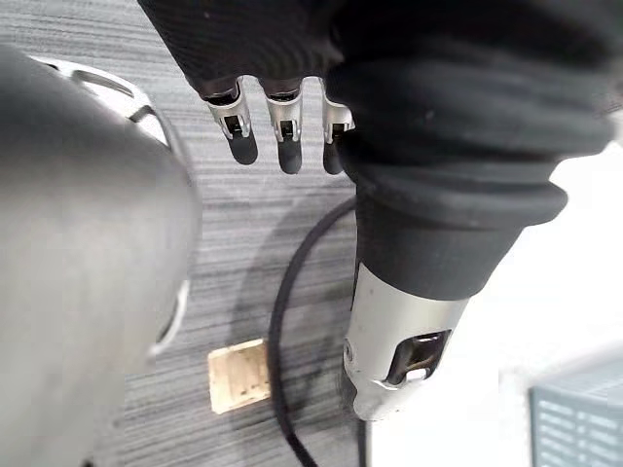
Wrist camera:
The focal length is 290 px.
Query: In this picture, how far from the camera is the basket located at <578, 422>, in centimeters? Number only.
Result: 29.6
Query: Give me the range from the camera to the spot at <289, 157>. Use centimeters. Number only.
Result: 19.7
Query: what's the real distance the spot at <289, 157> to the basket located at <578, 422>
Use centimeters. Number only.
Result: 38.4
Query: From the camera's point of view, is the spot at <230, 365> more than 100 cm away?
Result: Nope
